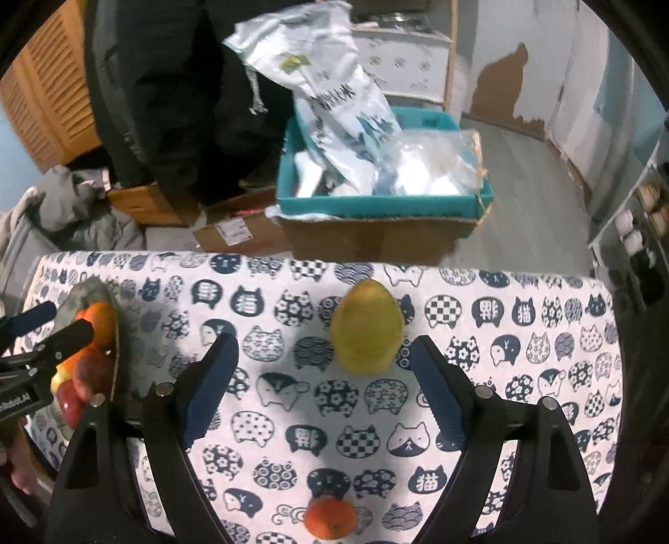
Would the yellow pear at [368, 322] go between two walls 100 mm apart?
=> yes
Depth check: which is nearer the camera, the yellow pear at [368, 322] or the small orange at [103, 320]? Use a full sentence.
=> Of the yellow pear at [368, 322] and the small orange at [103, 320], nearest the camera position is the yellow pear.
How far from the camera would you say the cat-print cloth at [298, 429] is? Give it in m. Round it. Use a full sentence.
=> The cat-print cloth at [298, 429] appears at a camera distance of 0.21 m.
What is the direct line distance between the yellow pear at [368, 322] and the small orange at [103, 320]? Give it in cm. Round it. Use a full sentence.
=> Going straight from the yellow pear at [368, 322] to the small orange at [103, 320] covers 31 cm.
